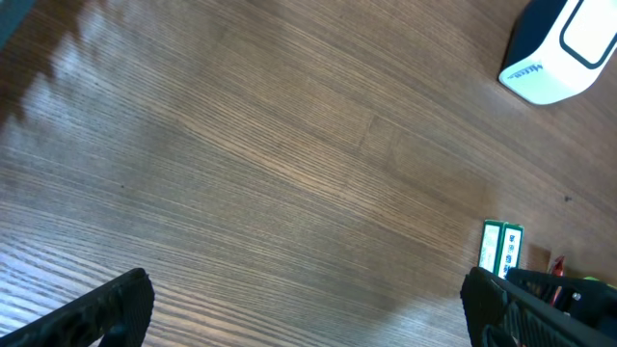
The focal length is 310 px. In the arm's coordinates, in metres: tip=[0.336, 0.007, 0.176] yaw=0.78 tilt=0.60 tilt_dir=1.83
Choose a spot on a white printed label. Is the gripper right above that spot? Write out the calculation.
White printed label: pixel (492, 229)
Where the gripper would land: (238, 223)
Error right in the picture ≈ 0.293 m
Error up in the picture ≈ -0.015 m
Picture right, in the arm's axes = (cos(yaw), sin(yaw)) = (cos(0.78), sin(0.78)) = (0.711, 0.703)
Picture up, in the arm's axes = (-sin(yaw), cos(yaw)) = (-0.703, 0.711)
Move = error right * picture right + error up * picture up = 0.293 * (0.711, 0.703) + (-0.015) * (-0.703, 0.711) = (0.219, 0.195) m
New position = tip + move = (0.336, 0.007) + (0.219, 0.195) = (0.555, 0.202) m
Length of the move = sqrt(0.219^2 + 0.195^2) = 0.293 m
Lined up (within 0.02 m)? 0.293 >= 0.02, so no
